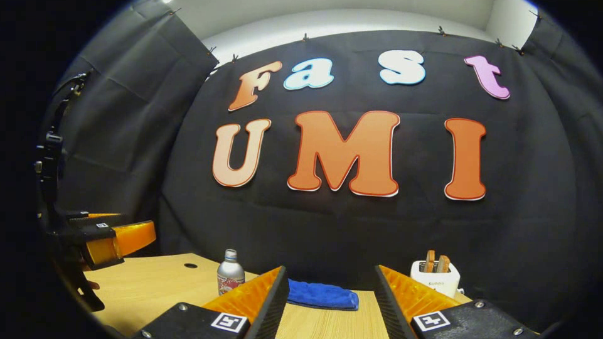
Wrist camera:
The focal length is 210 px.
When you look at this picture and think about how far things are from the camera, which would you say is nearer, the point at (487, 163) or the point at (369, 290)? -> point at (487, 163)
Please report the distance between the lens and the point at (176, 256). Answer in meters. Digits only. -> 0.670
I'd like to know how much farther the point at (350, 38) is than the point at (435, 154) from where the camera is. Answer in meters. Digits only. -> 0.340
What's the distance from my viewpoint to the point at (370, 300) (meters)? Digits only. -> 0.473
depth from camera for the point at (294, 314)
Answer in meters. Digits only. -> 0.387
